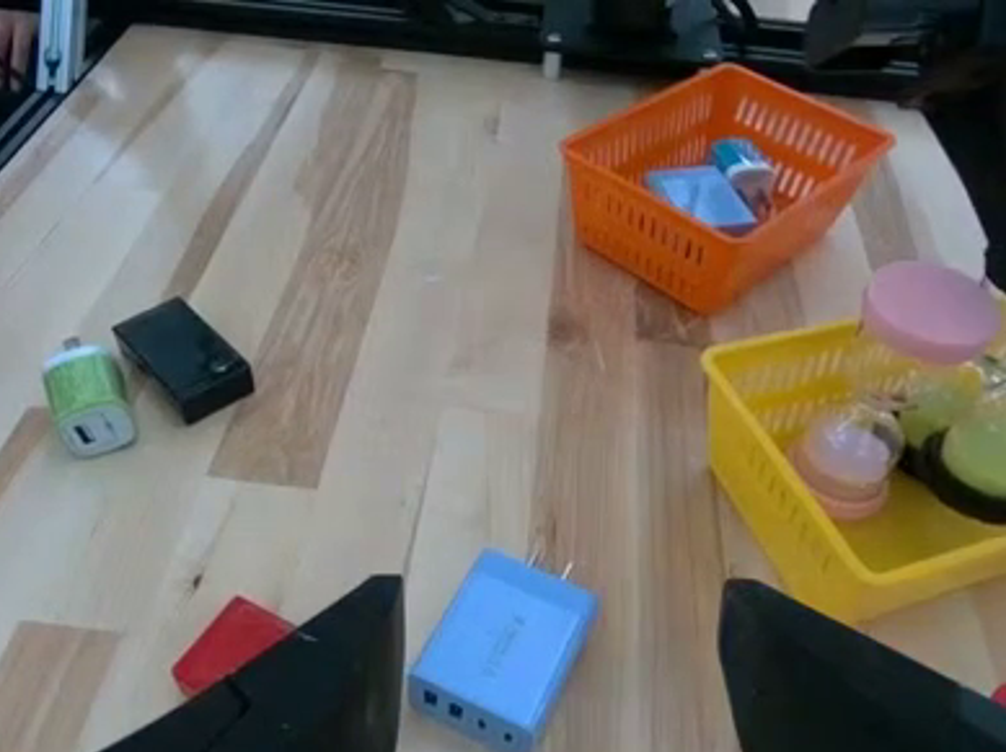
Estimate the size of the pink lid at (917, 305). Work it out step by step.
Real size ≈ 4.1 cm
Edges: (870, 282), (988, 341)
Apparent size = √((988 − 870)² + (341 − 282)²) = 132 px
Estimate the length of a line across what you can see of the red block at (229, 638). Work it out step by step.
Real size ≈ 3.6 cm
Edges: (173, 679), (268, 611)
Apparent size = √((268 − 173)² + (679 − 611)²) = 117 px
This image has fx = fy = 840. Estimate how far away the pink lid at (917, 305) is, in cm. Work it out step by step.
Distance from the camera = focal length × real size / apparent size = 840 × 4.1 / 132 = 26.1 cm
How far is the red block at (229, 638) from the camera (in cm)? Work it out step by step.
Distance from the camera = focal length × real size / apparent size = 840 × 3.6 / 117 = 25.8 cm
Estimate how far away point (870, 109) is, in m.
0.586
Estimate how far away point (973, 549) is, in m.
0.270
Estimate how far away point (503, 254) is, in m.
0.452
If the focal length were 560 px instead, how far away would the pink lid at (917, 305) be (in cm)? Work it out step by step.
Distance from the camera = focal length × real size / apparent size = 560 × 4.1 / 132 = 17.4 cm
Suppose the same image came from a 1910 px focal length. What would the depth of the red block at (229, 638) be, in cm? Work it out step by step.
Distance from the camera = focal length × real size / apparent size = 1910 × 3.6 / 117 = 58.8 cm
